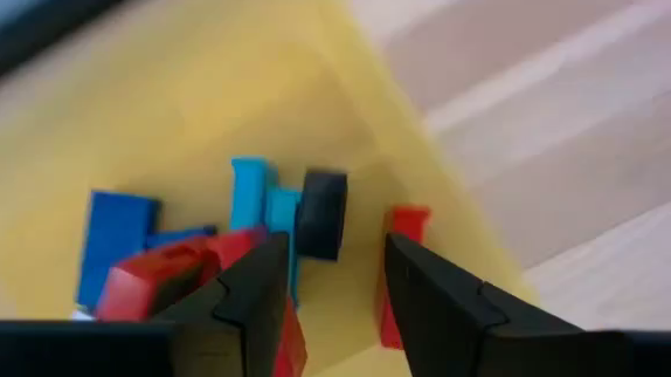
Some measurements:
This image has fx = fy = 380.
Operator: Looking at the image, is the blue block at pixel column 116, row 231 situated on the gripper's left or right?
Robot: Left.
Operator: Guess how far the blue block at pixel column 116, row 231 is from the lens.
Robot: 0.20 metres.
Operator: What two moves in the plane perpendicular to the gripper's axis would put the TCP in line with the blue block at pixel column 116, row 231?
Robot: Left 0.11 metres, down 0.04 metres.
